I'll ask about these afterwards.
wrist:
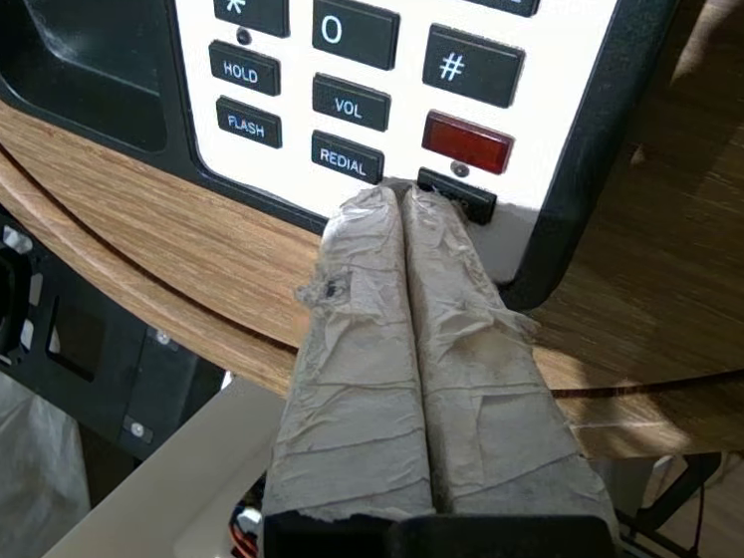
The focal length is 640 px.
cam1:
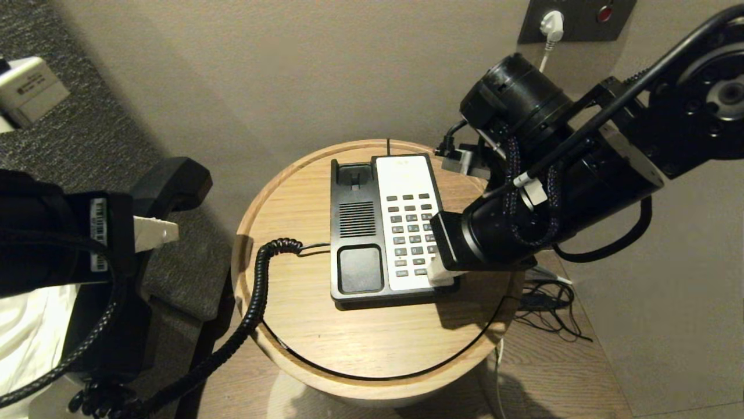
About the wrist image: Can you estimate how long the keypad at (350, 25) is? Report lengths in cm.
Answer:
1.5 centimeters
